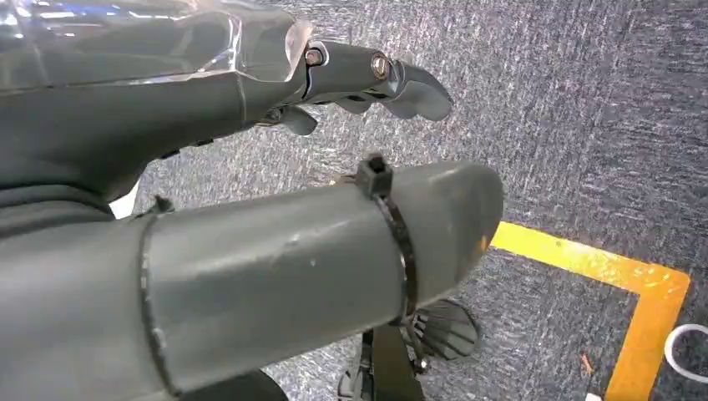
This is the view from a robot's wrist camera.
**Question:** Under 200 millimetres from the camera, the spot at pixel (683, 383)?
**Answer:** no

